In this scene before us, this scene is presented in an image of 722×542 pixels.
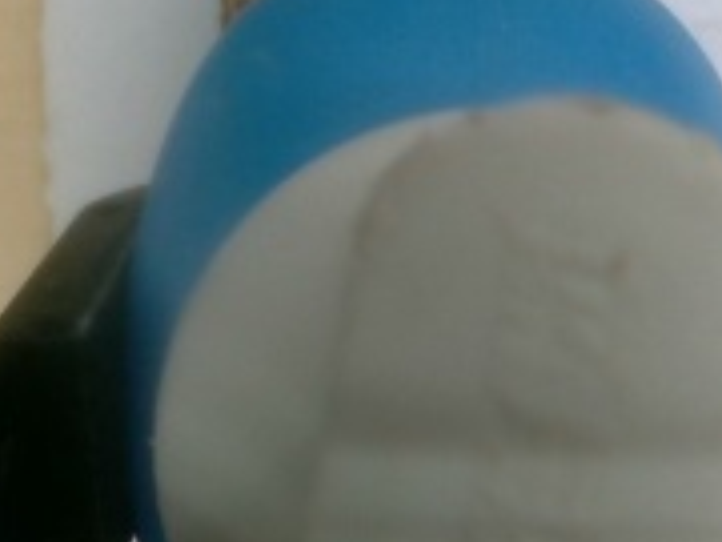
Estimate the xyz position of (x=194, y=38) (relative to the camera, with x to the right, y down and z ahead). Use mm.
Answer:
(-83, -115, 423)

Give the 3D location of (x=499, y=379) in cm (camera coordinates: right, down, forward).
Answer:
(0.9, 0.7, 5.9)

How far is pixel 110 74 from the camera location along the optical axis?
1.397 ft

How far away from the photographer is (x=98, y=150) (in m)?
0.429

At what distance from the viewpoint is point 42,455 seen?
0.257ft

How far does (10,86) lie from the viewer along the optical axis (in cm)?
44.4

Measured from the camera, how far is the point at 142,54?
1.392 feet

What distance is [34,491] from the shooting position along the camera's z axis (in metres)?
0.079

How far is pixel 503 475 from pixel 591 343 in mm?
11

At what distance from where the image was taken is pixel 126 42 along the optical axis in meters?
0.424

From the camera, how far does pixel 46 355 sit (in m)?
0.076

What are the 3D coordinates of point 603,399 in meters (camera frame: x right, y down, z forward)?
(0.016, 0.008, 0.059)

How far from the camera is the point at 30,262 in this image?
45.0cm
